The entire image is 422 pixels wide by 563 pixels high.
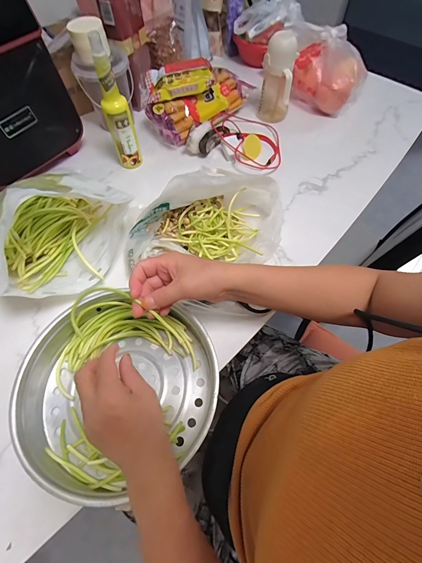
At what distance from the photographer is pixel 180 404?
409 mm

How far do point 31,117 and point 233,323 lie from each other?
560mm

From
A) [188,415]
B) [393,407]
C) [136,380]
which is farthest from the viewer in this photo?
[188,415]

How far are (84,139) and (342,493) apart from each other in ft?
2.661

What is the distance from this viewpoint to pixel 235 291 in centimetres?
35.0

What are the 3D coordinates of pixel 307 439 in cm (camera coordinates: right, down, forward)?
(8.7, 14.3, 25.8)

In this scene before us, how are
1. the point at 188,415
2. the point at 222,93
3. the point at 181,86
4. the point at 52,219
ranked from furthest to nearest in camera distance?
the point at 222,93, the point at 181,86, the point at 52,219, the point at 188,415

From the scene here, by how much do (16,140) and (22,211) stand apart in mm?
181

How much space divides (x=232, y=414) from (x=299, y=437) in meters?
0.218

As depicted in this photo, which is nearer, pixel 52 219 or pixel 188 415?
pixel 188 415

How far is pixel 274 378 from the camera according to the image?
0.464 m

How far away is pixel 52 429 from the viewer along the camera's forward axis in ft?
1.291

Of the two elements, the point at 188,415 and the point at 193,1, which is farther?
the point at 193,1

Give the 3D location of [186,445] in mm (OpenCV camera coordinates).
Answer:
(-32, 219, 382)

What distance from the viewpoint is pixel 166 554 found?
0.803 feet

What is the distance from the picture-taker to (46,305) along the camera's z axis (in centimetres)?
49.0

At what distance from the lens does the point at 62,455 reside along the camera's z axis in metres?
0.373

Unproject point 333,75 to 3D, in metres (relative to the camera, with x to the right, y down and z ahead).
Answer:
(0.299, -0.503, 0.695)

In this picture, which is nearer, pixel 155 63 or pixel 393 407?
pixel 393 407

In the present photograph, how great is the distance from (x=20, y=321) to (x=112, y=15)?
65.5 centimetres

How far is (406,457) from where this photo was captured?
0.187 metres

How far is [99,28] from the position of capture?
22.40 inches

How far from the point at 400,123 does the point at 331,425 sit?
2.629ft
